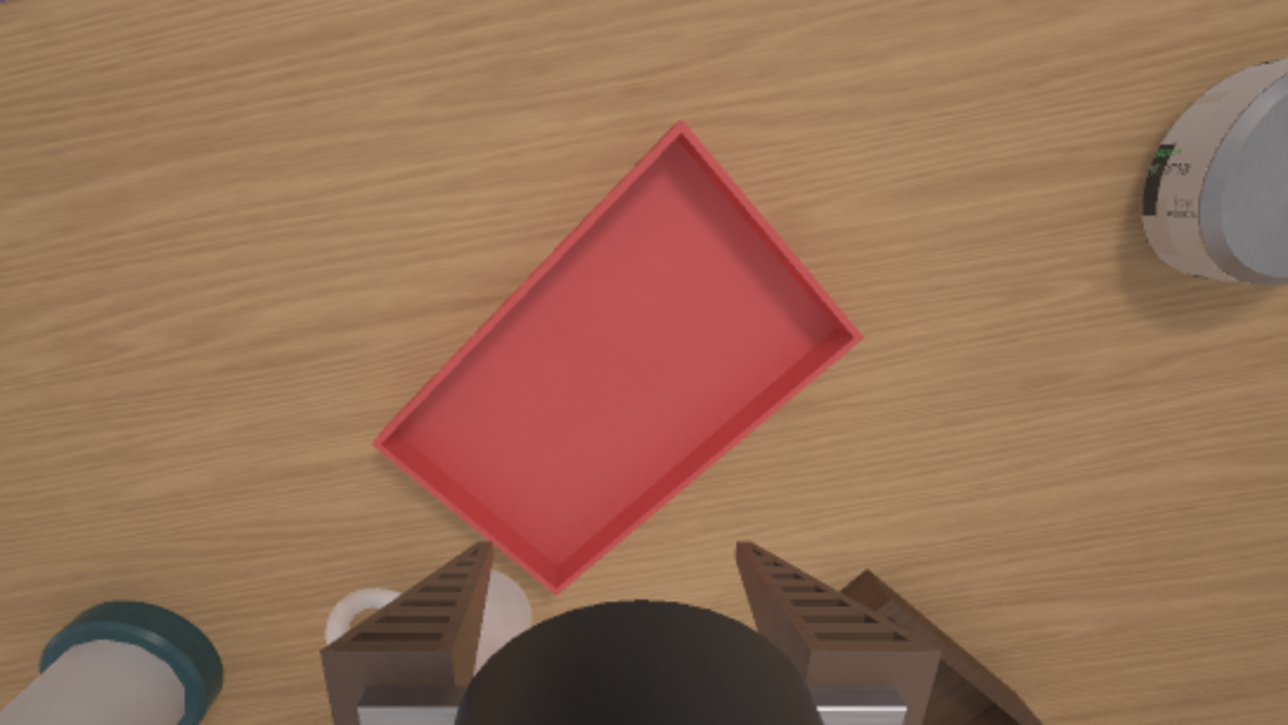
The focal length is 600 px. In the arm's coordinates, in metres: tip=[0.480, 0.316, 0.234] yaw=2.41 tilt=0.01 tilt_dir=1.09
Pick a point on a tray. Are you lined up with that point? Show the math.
Tray: at (621, 368)
Going straight down, the gripper lands at: (598, 393)
Gap right in the picture ≈ 0.011 m
Gap up in the picture ≈ 0.012 m
Picture right, in the arm's axes = (cos(yaw), sin(yaw)) = (cos(2.41), sin(2.41)) = (-0.744, 0.668)
Picture up, in the arm's axes = (-sin(yaw), cos(yaw)) = (-0.668, -0.744)
Move = gap right × picture right + gap up × picture up = 0.011 × (-0.744, 0.668) + 0.012 × (-0.668, -0.744) = (-0.016, -0.002) m
Target = tip + move = (0.480, 0.316) + (-0.016, -0.002) = (0.464, 0.314) m
Distance to move = √((-0.016)² + (-0.002)²) = 0.016 m
Lined up (within 0.02 m)? 0.016 < 0.02, so yes
